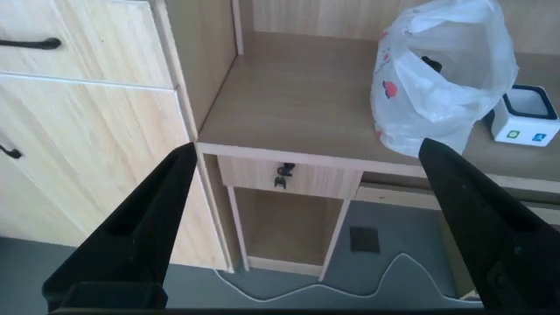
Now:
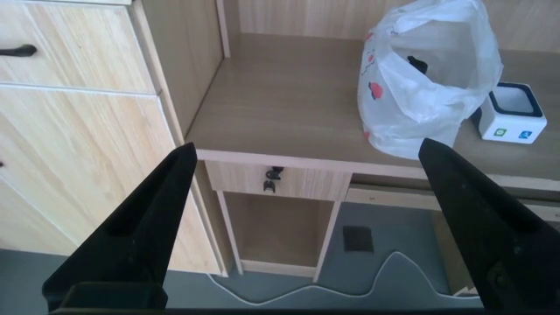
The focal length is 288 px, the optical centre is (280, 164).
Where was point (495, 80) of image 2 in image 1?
[510, 82]
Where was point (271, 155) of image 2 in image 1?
[283, 151]
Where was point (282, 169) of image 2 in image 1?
[293, 165]
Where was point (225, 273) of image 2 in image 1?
[231, 269]
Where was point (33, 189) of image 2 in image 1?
[49, 180]
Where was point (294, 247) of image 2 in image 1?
[301, 245]
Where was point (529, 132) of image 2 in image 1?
[543, 135]
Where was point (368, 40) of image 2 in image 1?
[383, 39]
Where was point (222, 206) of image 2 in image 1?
[232, 201]
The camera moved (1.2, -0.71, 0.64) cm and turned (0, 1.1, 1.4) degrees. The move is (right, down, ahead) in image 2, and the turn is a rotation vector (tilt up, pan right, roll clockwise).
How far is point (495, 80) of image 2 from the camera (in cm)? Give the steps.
Match in image 1: (510, 82)
Lens distortion: small
With the camera's turn undone = (510, 82) rotated by (0, -1.1, -1.4) degrees = (499, 78)
Shift in x = 499 - 495 = 4 px, too small to triangulate
Estimated depth ≈ 45.5 cm
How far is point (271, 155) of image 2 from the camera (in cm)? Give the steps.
Match in image 1: (283, 151)
Lens distortion: small
With the camera's turn undone = (283, 151) rotated by (0, -1.1, -1.4) degrees = (277, 151)
Shift in x = 277 - 271 = 6 px, too small to triangulate
Estimated depth ≈ 51.6 cm
